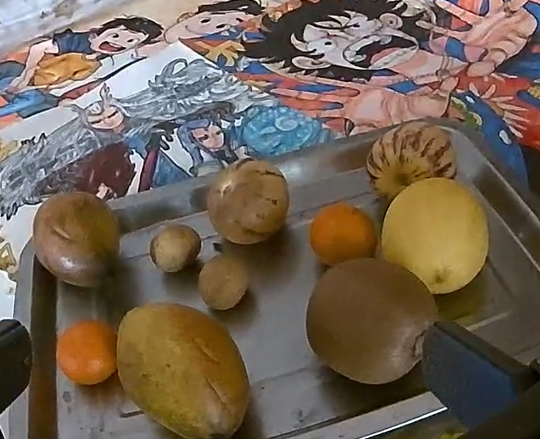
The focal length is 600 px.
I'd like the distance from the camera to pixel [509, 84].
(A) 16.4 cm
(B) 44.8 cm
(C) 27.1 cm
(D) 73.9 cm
B
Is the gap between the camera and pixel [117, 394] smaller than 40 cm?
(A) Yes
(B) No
A
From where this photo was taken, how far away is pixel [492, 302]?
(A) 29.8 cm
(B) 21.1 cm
A
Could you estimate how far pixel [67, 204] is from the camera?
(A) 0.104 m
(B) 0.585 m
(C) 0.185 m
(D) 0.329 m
D
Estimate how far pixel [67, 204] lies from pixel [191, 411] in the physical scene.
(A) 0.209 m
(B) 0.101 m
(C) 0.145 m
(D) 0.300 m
C
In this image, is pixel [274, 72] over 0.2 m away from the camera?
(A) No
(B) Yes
B
